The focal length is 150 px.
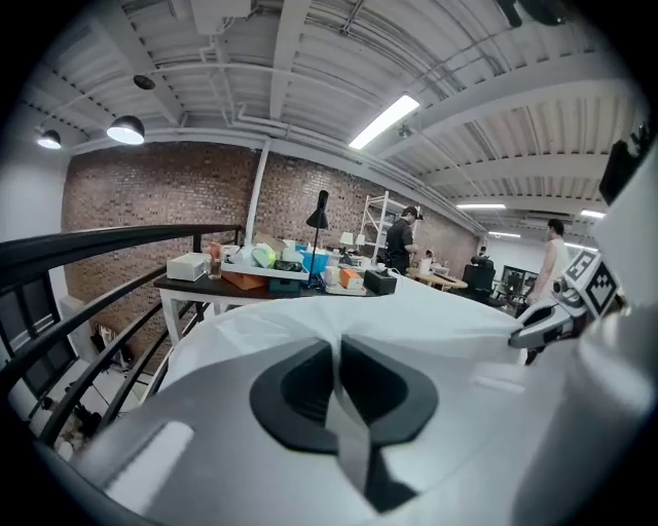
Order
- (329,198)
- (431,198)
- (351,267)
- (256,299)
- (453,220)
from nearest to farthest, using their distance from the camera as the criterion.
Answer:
(256,299) → (351,267) → (329,198) → (431,198) → (453,220)

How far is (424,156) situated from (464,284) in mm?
2505

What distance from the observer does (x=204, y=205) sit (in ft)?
6.897

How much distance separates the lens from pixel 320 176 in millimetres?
2711

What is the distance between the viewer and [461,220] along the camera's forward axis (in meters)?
4.428

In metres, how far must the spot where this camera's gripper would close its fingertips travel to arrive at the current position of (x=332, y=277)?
0.738

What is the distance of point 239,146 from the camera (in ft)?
6.883

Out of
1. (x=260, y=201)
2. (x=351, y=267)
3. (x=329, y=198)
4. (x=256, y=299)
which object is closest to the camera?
(x=256, y=299)

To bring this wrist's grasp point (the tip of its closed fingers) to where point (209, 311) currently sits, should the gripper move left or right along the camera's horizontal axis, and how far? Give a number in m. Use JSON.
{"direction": "left", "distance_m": 1.215}

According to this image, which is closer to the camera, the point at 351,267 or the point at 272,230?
the point at 351,267

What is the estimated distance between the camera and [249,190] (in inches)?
92.12

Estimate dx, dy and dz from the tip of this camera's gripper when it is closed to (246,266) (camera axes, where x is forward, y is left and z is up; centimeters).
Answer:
(47.5, 36.0, 2.4)

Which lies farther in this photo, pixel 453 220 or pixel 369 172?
pixel 453 220

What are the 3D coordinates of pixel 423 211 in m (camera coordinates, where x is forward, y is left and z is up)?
(3.790, -2.446, 1.315)

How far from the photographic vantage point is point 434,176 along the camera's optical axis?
297.3 cm

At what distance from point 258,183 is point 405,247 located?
2419 millimetres

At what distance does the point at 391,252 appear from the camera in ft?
6.708

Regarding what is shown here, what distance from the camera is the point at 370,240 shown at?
3.306 metres

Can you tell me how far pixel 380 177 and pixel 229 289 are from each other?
11.539 feet

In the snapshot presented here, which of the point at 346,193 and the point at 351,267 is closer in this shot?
the point at 351,267

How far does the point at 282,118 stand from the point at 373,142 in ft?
5.493

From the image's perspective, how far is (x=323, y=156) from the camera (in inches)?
103.08

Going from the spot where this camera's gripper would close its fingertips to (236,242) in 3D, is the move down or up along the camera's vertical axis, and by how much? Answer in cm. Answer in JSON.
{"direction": "up", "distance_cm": 32.0}

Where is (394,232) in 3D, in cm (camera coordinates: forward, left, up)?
(202.2, -83.4, 36.5)

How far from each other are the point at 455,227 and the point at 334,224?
14.777ft

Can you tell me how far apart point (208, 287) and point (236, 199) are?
7.667ft

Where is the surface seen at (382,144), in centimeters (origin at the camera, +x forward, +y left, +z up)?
(227.7, -86.9, 200.5)
